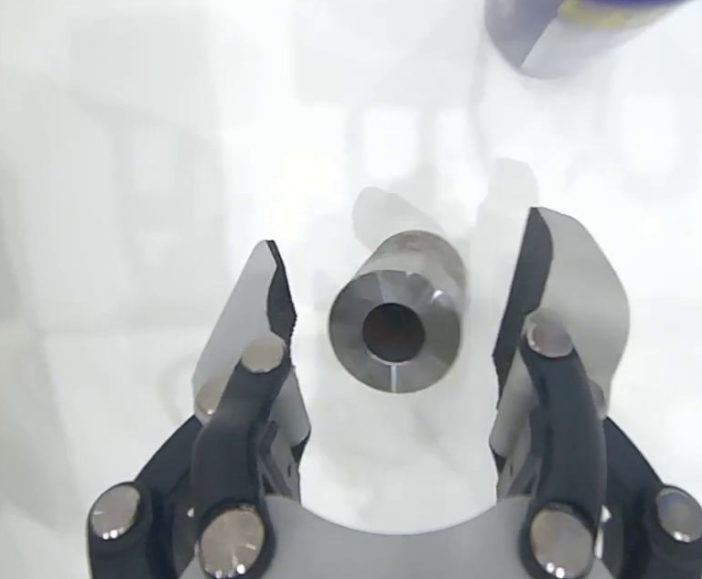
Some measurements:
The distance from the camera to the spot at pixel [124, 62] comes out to 17.0 centimetres.
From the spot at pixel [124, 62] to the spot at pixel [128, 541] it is 16.4 centimetres.
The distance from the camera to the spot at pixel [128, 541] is 7.7 centimetres.
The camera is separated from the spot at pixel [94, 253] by 20.9 centimetres.
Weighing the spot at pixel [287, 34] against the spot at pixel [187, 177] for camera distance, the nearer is the spot at pixel [287, 34].
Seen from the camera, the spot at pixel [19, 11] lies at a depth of 17.4 centimetres.
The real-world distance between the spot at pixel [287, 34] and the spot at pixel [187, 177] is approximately 7.0 centimetres.
